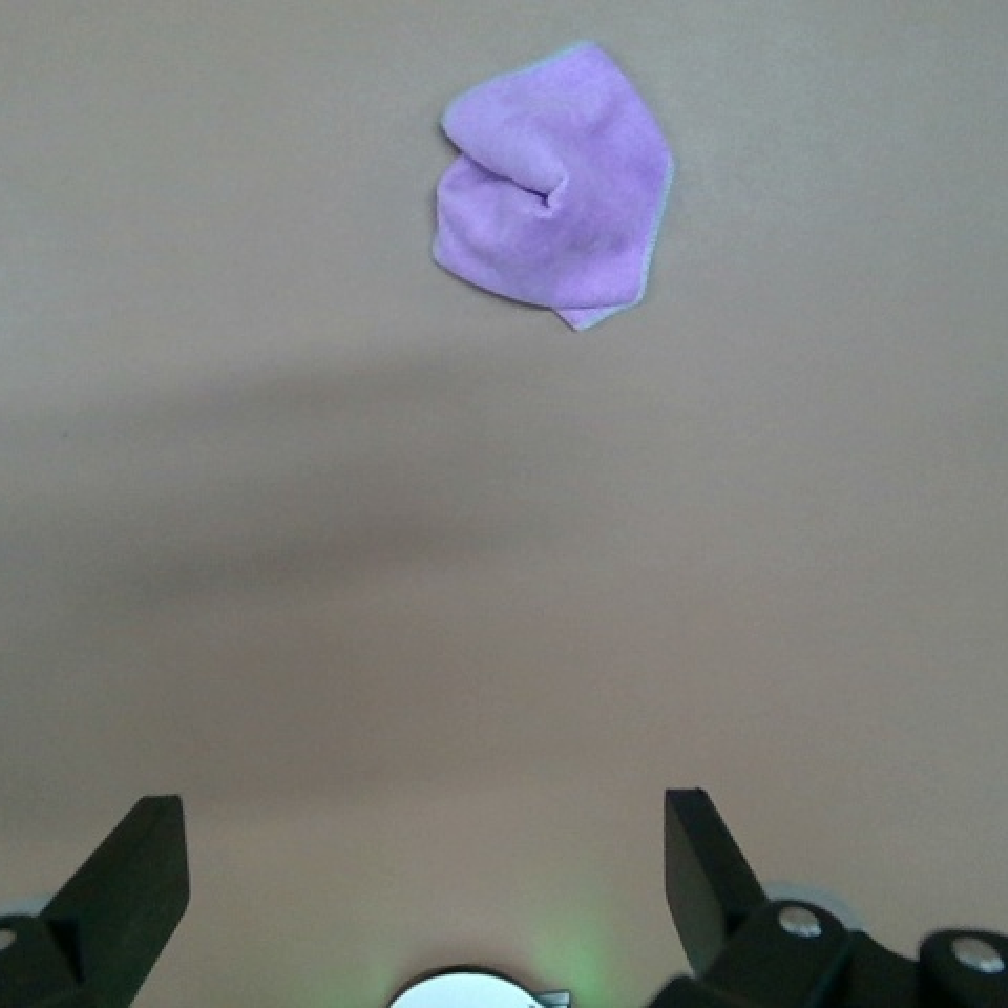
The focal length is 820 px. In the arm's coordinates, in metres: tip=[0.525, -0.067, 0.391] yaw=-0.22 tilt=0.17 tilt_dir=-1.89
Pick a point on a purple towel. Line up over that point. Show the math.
Purple towel: pixel (551, 198)
Going straight down, the gripper lands at: (471, 426)
Offset right in the image: about 0.048 m
Offset up in the image: about 0.141 m
Image right, in the arm's axes = (cos(yaw), sin(yaw)) = (cos(-0.22), sin(-0.22)) = (0.976, -0.218)
Image up, in the arm's axes = (-sin(yaw), cos(yaw)) = (0.218, 0.976)
Move = offset right * image right + offset up * image up = 0.048 * (0.976, -0.218) + 0.141 * (0.218, 0.976) = (0.078, 0.127) m
Target = tip + move = (0.525, -0.067) + (0.078, 0.127) = (0.603, 0.060) m
Length of the move = sqrt(0.078^2 + 0.127^2) = 0.149 m
Lined up before the move (within 0.02 m)? 0.149 >= 0.02, so no
